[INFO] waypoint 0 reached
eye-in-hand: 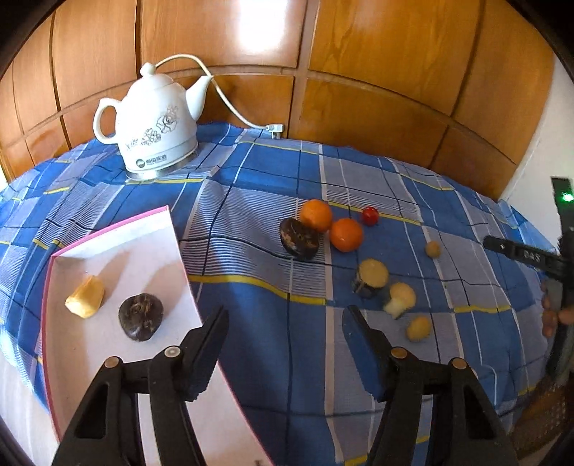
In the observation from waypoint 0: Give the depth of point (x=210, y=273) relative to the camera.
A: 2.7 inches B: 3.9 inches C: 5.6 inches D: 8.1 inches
D
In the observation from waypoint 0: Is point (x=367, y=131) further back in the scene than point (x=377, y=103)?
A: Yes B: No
A
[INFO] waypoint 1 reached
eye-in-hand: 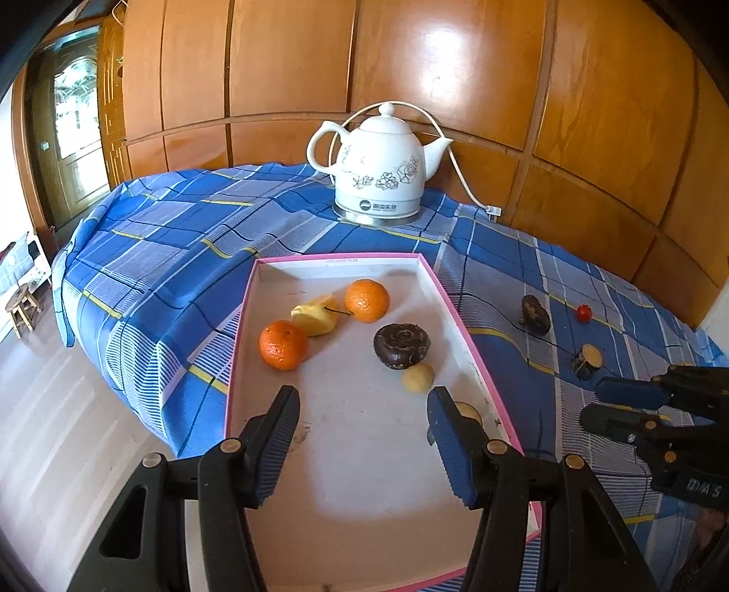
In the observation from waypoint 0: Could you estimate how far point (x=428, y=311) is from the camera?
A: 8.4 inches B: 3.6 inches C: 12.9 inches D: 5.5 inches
A
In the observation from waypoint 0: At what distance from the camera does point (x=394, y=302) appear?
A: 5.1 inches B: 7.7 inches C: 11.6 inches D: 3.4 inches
B
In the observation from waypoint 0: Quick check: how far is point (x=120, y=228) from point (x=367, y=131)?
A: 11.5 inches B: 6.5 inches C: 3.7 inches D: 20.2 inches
D
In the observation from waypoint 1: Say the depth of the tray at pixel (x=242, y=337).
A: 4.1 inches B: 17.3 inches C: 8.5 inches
C
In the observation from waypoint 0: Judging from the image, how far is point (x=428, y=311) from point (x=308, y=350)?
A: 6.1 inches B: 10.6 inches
A
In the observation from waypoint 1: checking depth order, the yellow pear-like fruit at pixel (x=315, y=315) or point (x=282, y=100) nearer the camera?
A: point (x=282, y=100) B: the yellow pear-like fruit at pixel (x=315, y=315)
B
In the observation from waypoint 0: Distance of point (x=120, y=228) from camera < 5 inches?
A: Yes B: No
B
